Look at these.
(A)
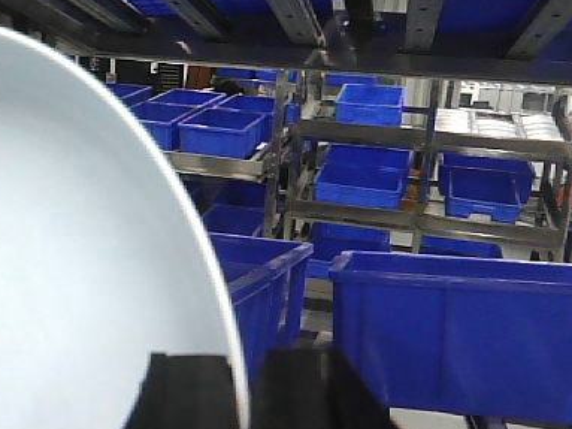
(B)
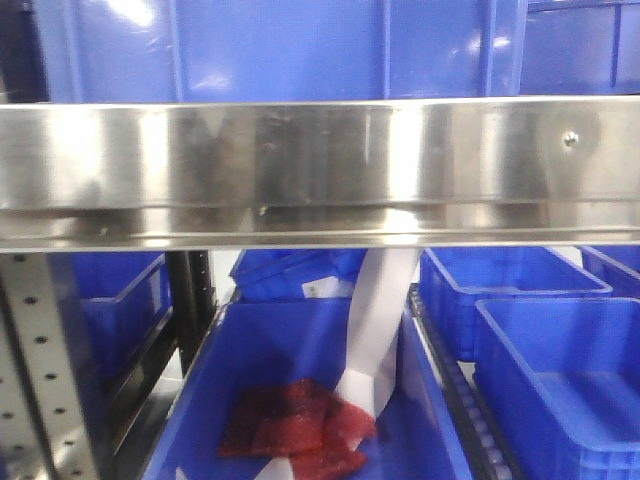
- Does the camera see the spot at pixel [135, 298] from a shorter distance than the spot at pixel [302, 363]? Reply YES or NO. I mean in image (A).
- NO
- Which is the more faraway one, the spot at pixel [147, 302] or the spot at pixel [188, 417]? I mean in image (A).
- the spot at pixel [147, 302]
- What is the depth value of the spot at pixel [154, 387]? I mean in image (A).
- 10.4 centimeters
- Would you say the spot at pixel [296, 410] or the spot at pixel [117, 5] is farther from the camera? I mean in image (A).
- the spot at pixel [117, 5]
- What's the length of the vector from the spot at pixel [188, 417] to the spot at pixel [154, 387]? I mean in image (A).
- 0.9 centimeters
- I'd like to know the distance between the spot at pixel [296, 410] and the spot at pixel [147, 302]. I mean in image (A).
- 5.8 centimeters
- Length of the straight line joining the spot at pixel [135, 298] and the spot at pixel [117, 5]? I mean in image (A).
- 95.5 centimeters
